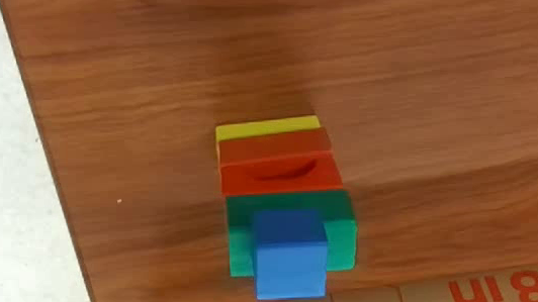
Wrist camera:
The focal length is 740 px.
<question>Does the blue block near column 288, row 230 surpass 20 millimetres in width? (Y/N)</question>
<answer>Y</answer>
